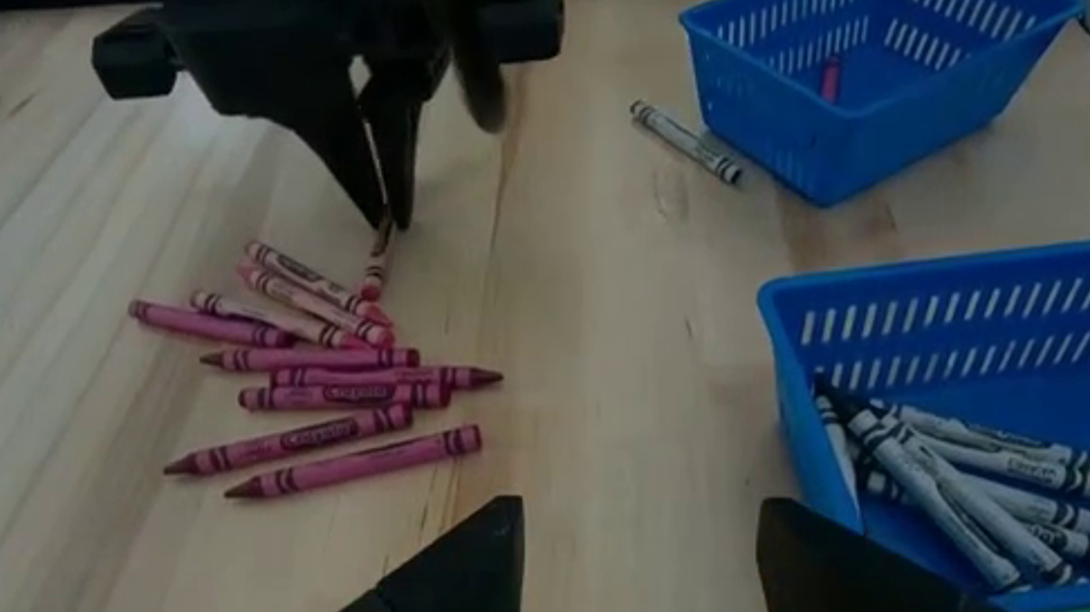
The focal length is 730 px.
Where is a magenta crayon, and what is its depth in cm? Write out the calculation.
Location: (458, 442)
Endpoints: (228, 496), (481, 436)
Size in pixels = sqrt((481 - 228)**2 + (496 - 436)**2) = 260 px
True size ~ 9.2 cm
Distance from the camera = focal length * true size / size in pixels = 730 * 9.2 / 260 = 25.8 cm
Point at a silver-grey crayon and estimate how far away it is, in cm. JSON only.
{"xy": [653, 119], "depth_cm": 37.9}
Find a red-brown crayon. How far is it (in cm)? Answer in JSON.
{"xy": [169, 319], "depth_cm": 30.9}
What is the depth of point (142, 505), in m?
0.259
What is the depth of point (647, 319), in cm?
29.9
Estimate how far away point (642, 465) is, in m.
0.258
